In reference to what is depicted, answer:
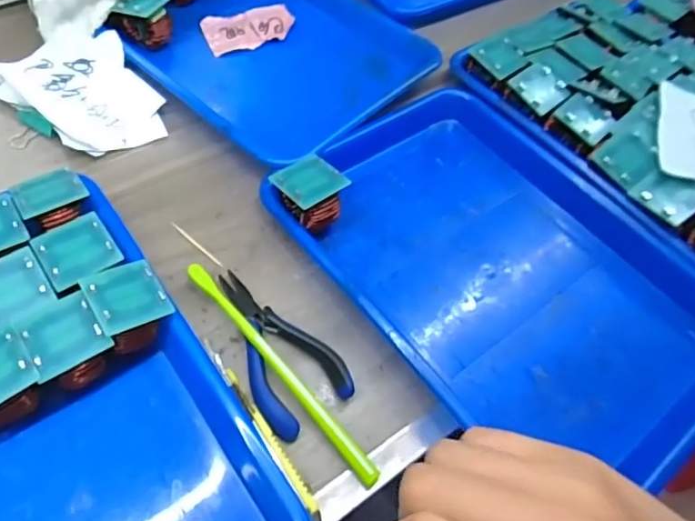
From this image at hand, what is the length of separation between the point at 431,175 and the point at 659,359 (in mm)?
227

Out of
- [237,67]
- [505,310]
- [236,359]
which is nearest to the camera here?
[236,359]

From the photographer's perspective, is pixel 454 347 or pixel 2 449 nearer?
pixel 2 449

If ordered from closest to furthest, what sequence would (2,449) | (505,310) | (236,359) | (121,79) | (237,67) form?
(2,449), (236,359), (505,310), (121,79), (237,67)

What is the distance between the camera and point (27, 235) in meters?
0.36

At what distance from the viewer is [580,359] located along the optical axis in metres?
0.44

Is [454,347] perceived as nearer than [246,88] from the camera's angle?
Yes

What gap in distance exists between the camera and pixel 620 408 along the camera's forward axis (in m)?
0.42

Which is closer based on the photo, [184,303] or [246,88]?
[184,303]

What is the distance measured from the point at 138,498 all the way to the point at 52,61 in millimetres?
402

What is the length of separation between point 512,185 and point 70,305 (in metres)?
0.39

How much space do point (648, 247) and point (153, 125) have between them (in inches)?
17.23

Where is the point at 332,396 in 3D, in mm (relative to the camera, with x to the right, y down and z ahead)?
(-13, 92, 387)

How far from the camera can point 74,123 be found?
0.47 meters

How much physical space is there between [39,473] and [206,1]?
0.52m

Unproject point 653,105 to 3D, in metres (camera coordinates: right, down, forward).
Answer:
(0.289, -0.150, 0.566)

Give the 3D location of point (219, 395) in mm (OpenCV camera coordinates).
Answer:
(-82, 84, 346)

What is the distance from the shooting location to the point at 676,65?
2.051 feet

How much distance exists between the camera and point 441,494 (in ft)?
0.58

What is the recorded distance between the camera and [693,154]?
52.9 centimetres

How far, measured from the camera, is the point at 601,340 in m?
0.45

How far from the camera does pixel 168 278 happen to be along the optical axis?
16.07 inches

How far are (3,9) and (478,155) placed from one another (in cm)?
52.3
